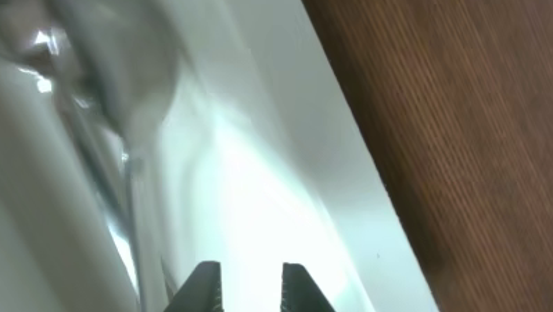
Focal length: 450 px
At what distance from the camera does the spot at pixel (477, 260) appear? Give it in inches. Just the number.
8.4
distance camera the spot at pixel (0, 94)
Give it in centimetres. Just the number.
14.0
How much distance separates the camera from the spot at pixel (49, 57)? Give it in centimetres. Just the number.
14.1
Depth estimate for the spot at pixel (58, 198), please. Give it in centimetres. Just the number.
15.1
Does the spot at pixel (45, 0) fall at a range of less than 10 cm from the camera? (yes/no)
No
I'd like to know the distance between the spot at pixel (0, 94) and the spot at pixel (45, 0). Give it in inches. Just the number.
1.3
